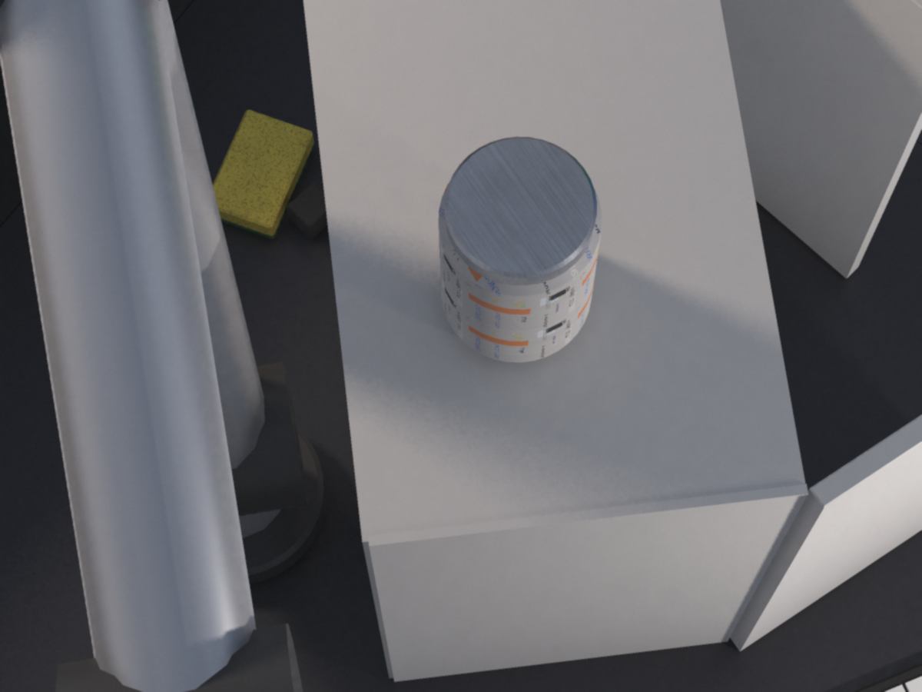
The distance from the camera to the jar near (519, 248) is 1.2 m.
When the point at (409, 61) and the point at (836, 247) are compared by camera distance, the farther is the point at (836, 247).
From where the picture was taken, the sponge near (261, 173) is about 1.8 m away.
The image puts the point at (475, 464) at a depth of 1.3 m.
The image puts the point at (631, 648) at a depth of 1.7 m.
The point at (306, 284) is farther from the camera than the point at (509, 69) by 0.4 m.
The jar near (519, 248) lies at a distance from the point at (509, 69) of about 0.2 m.
